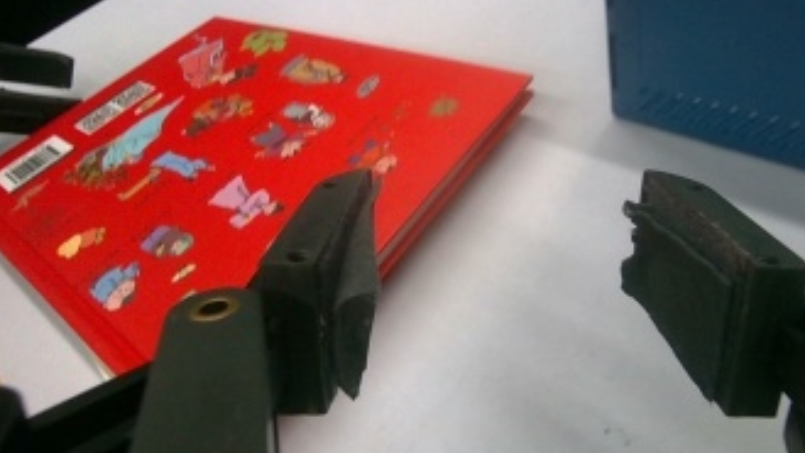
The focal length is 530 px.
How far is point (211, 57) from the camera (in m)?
0.31
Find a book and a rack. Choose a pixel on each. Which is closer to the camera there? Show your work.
Book: pixel (243, 150), depth ~ 24.2 cm
Rack: pixel (798, 25), depth ~ 15.0 cm
Compare the depths: 15.0 < 24.2
Closer: rack
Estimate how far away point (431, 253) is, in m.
0.20
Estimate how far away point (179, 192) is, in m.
0.23
